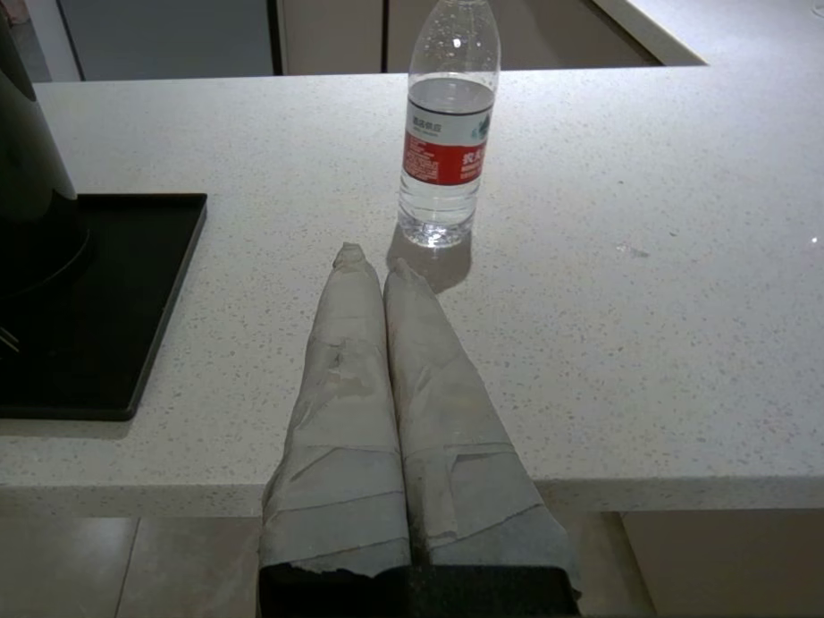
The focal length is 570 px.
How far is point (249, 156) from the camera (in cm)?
57.8
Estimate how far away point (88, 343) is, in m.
0.39
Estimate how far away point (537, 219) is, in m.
0.49
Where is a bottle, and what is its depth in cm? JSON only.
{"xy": [454, 70], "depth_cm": 37.9}
